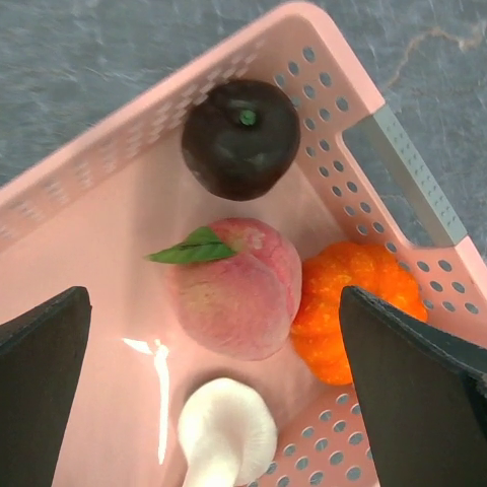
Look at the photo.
(1) Horizontally speaking, is the orange pumpkin right of the tool tip? Yes or no?
Solution: yes
(2) How far left or right of the fingertips is the white mushroom?
Solution: right 0.007 m
(3) Please say whether the pink basket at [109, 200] lies to the right of the robot's hand. Yes or no?
Solution: no
(4) From the fingertips, how far forward (along the gripper axis) is the orange pumpkin?
Solution: 0.061 m
(5) Forward distance along the gripper's axis, fingertips to the pink basket?
Solution: 0.099 m
